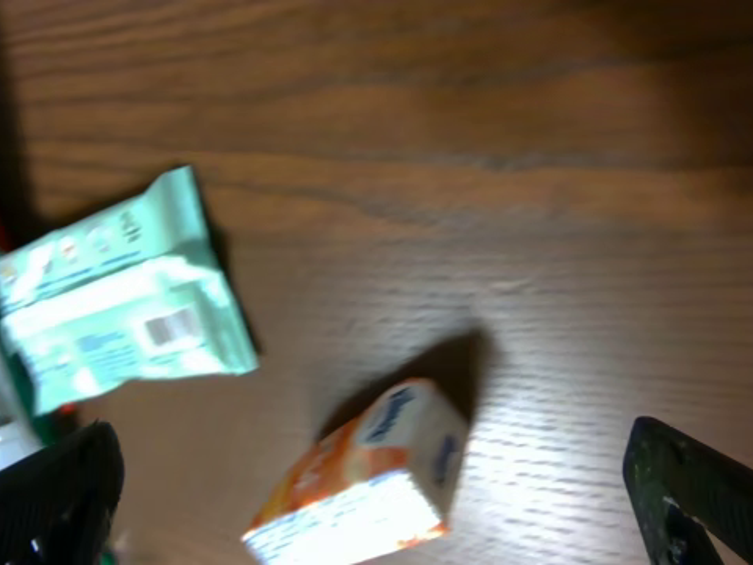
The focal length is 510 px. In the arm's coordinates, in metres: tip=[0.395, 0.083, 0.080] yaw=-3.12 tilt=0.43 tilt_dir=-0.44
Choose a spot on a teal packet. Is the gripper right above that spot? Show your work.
Teal packet: pixel (115, 298)
Where the gripper would land: (464, 323)
Offset right in the picture ~ -0.142 m
Offset up in the picture ~ -0.002 m
Picture right, in the arm's axes = (cos(yaw), sin(yaw)) = (cos(-3.12), sin(-3.12)) = (-1.000, -0.022)
Picture up, in the arm's axes = (-sin(yaw), cos(yaw)) = (0.022, -1.000)
Move = offset right * picture right + offset up * picture up = -0.142 * (-1.000, -0.022) + (-0.002) * (0.022, -1.000) = (0.142, 0.005) m
Target = tip + move = (0.395, 0.083) + (0.142, 0.005) = (0.537, 0.088) m
Distance to move = sqrt(0.142**2 + 0.005**2) = 0.142 m
Lined up (within 0.02 m)? 0.142 >= 0.02, so no
